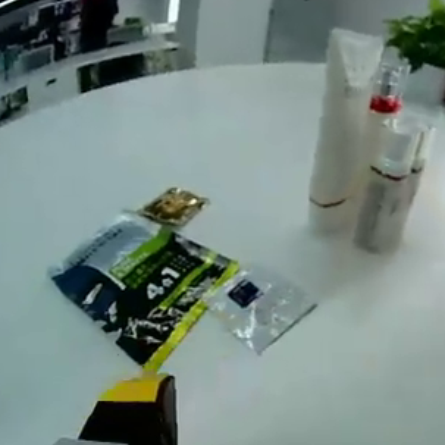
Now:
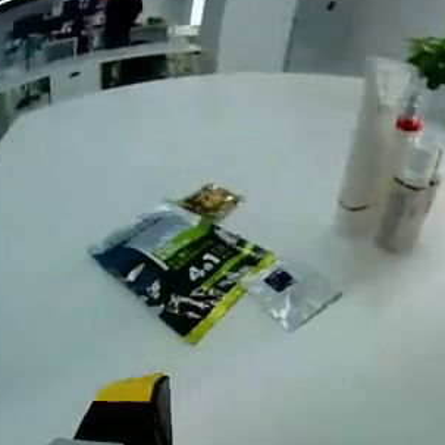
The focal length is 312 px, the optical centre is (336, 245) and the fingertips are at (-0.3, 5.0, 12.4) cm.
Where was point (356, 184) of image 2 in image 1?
[326, 177]
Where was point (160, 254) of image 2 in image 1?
[117, 272]
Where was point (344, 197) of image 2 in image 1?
[315, 193]
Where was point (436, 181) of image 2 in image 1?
[419, 168]
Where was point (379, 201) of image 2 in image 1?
[356, 195]
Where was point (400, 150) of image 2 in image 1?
[375, 136]
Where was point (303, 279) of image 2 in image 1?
[271, 290]
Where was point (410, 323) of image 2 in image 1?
[396, 334]
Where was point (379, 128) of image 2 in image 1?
[349, 112]
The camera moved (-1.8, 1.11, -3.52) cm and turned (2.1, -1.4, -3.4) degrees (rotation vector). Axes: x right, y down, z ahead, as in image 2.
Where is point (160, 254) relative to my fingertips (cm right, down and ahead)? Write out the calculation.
Match in image 1: (117, 272)
Lens distortion: too large to triangulate
Depth by eye ~ 25.5 cm
Right of the camera ~ -16.2 cm
Down from the camera ~ 0.8 cm
Offset = (right, down, depth) - fingertips = (-16.2, 0.8, 25.5) - (-0.3, 5.0, 12.4) = (-15.9, -4.2, 13.1) cm
Between the fingers? no
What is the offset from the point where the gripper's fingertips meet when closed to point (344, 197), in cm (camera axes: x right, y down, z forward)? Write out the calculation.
Match in image 1: (315, 193)
Lens distortion: small
Without the rotation = (315, 193) rotated by (-2.1, 1.4, 3.4) degrees = (325, 204)
Shift in x = 325 - 344 = -19 px
Pixels from centre = 325 - 336 = -11 px
Depth = (focal length * move right - pixels from centre * move ahead) / shift = (312 * (-1.8) - (-11) * (-3.52)) / (-19) = (-561.6 - 38.72) / (-19) = -600.32 / (-19) = 31.6 cm
Right of the camera = (x - centre x) * depth / focal length = (344 - 336) * 31.6 / 312 = 0.8 cm
Down from the camera = (y - centre y) * depth / focal length = (197 - 245) * 31.6 / 312 = -4.9 cm
Offset = (right, down, depth) - fingertips = (0.8, -4.9, 31.6) - (-0.3, 5.0, 12.4) = (1.1, -9.9, 19.2) cm
Between the fingers? no
